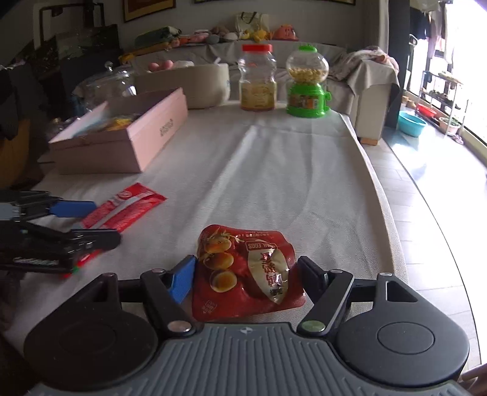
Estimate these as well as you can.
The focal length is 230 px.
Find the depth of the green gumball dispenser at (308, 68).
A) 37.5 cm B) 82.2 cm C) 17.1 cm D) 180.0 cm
A
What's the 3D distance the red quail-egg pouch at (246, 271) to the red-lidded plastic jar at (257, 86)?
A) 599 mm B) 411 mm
B
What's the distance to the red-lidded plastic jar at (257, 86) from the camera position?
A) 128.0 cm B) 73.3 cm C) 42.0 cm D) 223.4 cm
C
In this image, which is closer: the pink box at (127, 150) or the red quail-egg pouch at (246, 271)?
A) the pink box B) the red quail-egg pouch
B
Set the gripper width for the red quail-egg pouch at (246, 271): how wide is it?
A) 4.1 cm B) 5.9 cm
B
